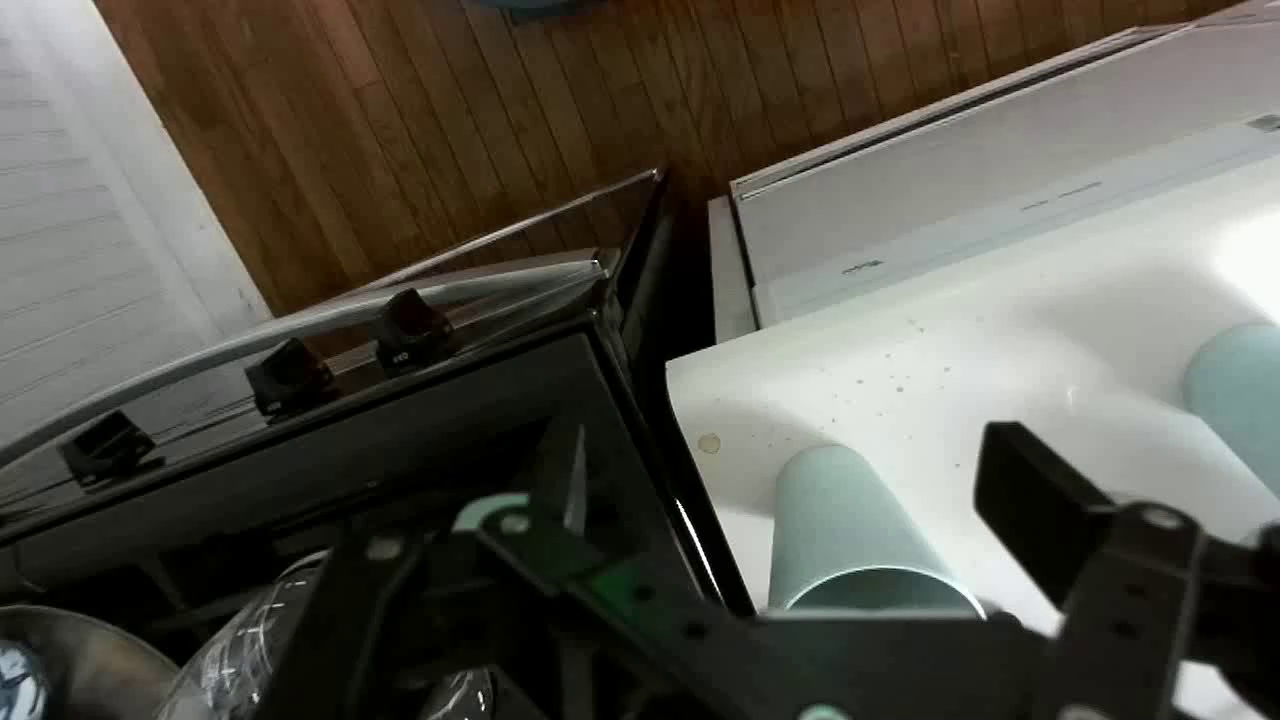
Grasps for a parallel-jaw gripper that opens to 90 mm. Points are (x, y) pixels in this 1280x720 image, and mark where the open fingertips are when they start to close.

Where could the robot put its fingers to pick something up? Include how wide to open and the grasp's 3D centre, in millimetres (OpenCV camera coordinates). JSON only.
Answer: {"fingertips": [[747, 560], [966, 535]], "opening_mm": 89, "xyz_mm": [87, 76, 303]}

